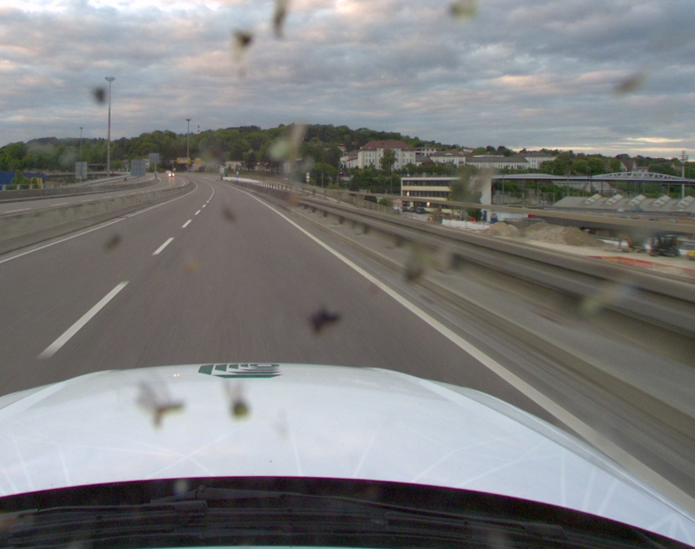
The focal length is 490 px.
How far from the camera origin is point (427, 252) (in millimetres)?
8842

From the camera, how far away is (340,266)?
877 centimetres

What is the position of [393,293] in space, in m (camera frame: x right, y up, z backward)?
(0.53, -0.22, -6.90)

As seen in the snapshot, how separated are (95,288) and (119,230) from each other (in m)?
8.76

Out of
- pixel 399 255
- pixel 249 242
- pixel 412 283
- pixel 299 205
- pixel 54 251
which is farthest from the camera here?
pixel 299 205

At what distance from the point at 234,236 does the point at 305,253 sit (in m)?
3.75

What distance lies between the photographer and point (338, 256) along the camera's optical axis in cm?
998

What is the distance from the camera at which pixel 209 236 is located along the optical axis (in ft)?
42.7

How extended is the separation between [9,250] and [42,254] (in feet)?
3.14

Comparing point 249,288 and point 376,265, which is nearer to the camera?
point 249,288

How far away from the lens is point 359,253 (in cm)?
1038

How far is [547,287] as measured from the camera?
5.88 metres

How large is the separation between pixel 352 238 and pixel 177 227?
6.82m

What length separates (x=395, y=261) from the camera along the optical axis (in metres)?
8.47

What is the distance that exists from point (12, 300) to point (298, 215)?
46.8 feet

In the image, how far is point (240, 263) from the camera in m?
8.97

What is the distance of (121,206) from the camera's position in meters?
23.1

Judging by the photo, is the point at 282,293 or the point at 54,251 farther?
the point at 54,251

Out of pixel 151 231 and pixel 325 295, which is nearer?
pixel 325 295

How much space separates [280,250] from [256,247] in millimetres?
630

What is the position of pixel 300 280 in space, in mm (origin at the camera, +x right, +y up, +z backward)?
(-727, -90, -7584)

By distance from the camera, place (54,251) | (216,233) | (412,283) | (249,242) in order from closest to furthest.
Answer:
(412,283), (54,251), (249,242), (216,233)

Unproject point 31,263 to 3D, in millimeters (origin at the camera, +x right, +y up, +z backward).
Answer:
(-5956, 91, -8495)
